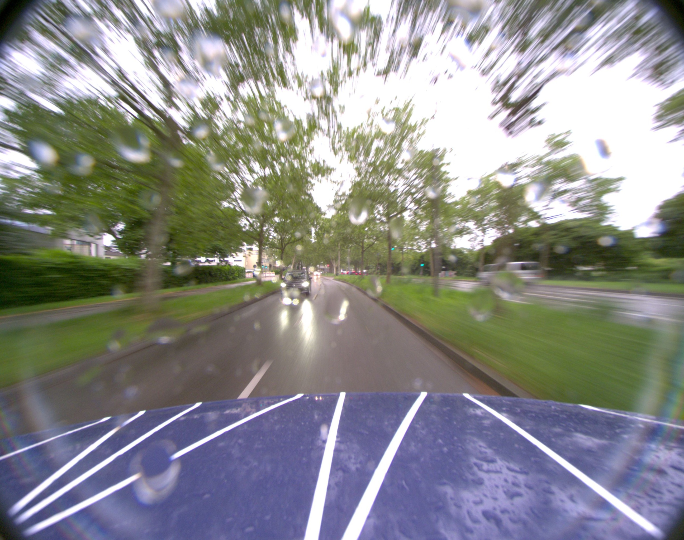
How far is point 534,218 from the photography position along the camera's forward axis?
22184 mm

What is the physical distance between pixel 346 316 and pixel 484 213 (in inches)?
995

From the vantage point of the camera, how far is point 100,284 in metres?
15.4

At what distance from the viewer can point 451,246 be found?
39.4m

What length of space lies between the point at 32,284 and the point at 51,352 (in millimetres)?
12481

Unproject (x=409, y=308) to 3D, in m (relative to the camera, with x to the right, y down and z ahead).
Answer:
(2.28, 1.24, 8.23)

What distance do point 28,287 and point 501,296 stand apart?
2057 centimetres

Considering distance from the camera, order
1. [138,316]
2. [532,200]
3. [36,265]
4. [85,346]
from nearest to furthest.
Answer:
1. [85,346]
2. [138,316]
3. [36,265]
4. [532,200]

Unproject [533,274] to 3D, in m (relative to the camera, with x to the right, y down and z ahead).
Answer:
(12.87, 0.15, 16.28)

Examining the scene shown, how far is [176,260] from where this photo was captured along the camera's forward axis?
22.9m

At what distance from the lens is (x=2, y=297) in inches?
430

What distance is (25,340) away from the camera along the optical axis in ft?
18.6

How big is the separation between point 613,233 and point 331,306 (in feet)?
92.5

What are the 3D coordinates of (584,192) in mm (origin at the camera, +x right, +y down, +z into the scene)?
(16210, -5378, 16133)

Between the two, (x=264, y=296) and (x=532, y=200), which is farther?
(x=532, y=200)

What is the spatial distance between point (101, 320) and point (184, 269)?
1973 centimetres

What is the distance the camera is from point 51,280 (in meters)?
12.8

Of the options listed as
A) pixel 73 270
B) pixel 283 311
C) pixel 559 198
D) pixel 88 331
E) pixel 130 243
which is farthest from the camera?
pixel 130 243

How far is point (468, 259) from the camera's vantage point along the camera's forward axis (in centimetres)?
4220

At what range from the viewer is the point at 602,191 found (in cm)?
1558

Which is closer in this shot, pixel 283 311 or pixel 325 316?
pixel 325 316

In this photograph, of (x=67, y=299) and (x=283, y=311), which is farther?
(x=67, y=299)

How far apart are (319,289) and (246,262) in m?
65.2
